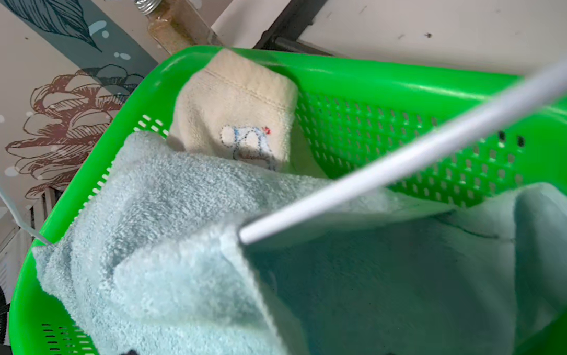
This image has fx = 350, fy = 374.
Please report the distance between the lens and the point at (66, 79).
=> 0.512 m.
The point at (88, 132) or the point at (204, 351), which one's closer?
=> The point at (204, 351).
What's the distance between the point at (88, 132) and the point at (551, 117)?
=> 0.609 m.
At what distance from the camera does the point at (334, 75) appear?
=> 0.204 m.
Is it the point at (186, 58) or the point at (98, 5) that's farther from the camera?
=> The point at (98, 5).
